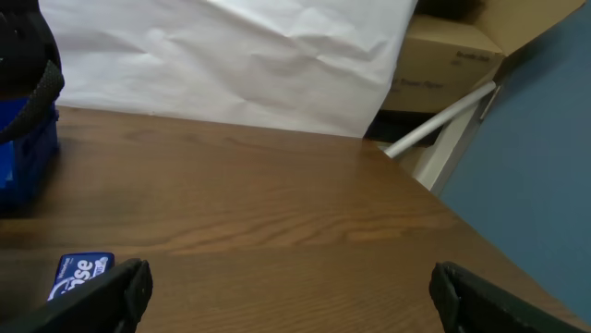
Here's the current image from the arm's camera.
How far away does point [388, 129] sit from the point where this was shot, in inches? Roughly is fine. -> About 33 inches.
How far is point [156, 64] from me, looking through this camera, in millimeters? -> Somewhere near 518 millimeters.
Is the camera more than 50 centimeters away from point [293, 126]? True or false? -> True
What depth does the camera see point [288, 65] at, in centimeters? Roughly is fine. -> That's 60 centimeters.
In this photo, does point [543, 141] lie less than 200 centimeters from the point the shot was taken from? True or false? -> True
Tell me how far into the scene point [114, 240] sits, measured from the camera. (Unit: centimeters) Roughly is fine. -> About 31 centimeters.
